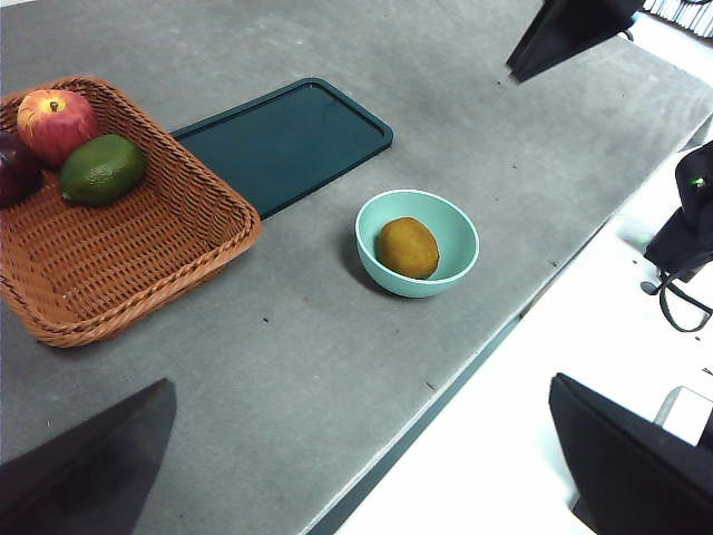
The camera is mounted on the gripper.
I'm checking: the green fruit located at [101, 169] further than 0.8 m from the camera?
no
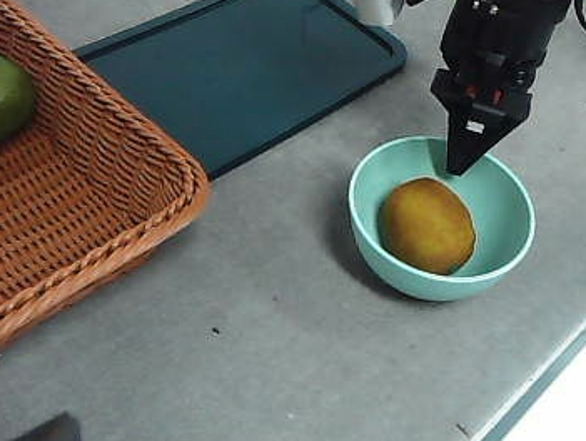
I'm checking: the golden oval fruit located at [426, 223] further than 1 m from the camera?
no
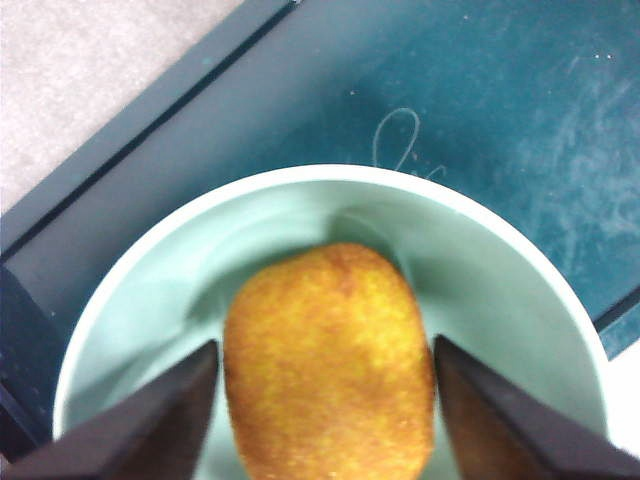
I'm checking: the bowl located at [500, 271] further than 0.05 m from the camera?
yes
